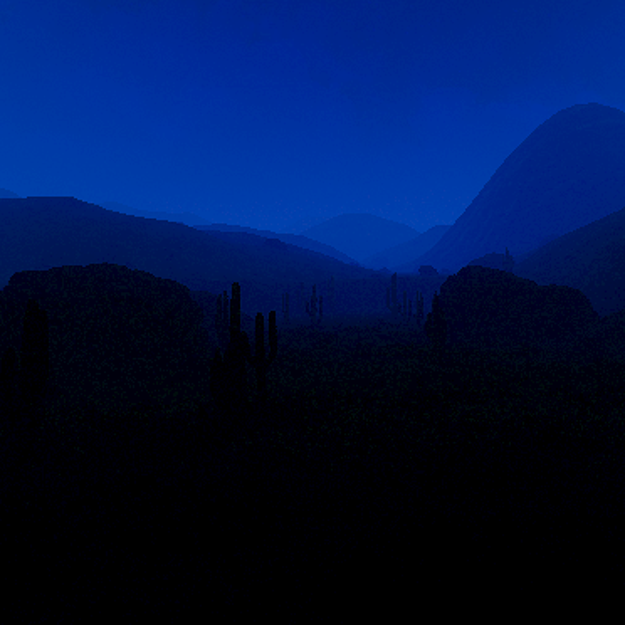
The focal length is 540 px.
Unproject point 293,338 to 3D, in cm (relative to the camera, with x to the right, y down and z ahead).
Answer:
(-124, 179, 3808)

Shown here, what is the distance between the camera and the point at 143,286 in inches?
1152

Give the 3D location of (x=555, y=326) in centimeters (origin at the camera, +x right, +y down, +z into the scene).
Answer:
(1570, 95, 3343)

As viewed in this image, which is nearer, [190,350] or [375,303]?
[190,350]

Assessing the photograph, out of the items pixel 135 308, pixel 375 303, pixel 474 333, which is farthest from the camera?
pixel 375 303

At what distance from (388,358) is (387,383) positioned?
6.43 meters

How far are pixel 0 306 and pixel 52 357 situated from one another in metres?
3.96

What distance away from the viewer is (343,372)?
76.0ft

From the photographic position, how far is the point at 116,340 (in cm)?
2505

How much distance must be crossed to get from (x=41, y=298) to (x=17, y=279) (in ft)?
12.1

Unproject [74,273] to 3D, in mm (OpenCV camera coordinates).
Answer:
(-12208, -2097, 29232)

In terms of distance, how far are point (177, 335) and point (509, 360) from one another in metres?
16.1

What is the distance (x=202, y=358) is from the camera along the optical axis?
24904mm

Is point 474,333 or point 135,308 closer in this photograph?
point 135,308

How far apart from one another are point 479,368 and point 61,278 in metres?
21.4

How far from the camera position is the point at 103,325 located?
25125 mm

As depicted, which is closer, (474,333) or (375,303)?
(474,333)

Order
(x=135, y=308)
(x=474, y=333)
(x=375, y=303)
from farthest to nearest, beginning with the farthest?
(x=375, y=303) > (x=474, y=333) > (x=135, y=308)

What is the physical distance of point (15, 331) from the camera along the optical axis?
2378cm

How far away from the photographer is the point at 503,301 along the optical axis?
35.2 meters

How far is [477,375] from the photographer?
21.6 metres

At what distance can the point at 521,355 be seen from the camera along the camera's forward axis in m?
26.4

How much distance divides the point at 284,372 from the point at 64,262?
58.4m
